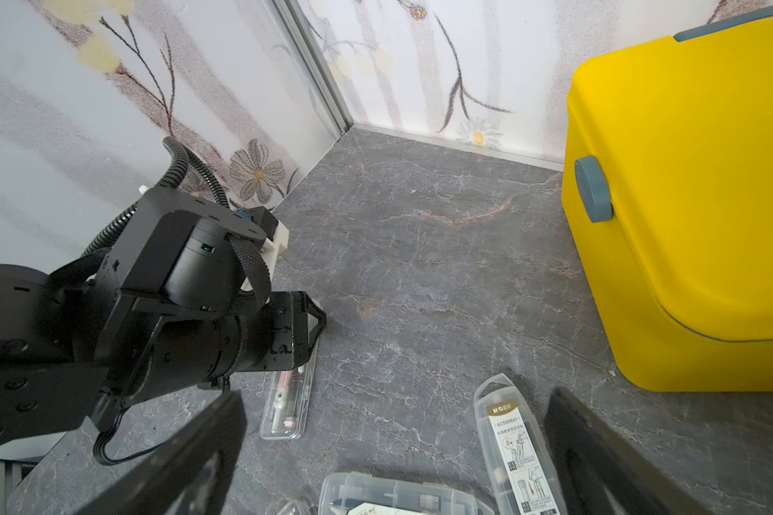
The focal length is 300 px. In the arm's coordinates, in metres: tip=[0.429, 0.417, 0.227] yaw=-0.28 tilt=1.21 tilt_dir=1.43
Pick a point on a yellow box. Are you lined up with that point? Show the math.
Yellow box: pixel (693, 107)
Spot straight below the gripper: (480, 481)
Gap right in the picture ~ 0.184 m
Gap up in the picture ~ 0.162 m
Picture right, in the arm's axes = (cos(yaw), sin(yaw)) = (cos(-0.28), sin(-0.28)) = (0.961, -0.276)
Picture up, in the arm's axes = (-sin(yaw), cos(yaw)) = (0.276, 0.961)
Move = gap right * picture right + gap up * picture up = 0.184 * (0.961, -0.276) + 0.162 * (0.276, 0.961) = (0.222, 0.105) m
Target = tip + move = (0.429, 0.417) + (0.222, 0.105) = (0.651, 0.522) m
Length of the move = sqrt(0.222**2 + 0.105**2) = 0.246 m
Lined up (within 0.02 m)? 0.246 >= 0.02, so no
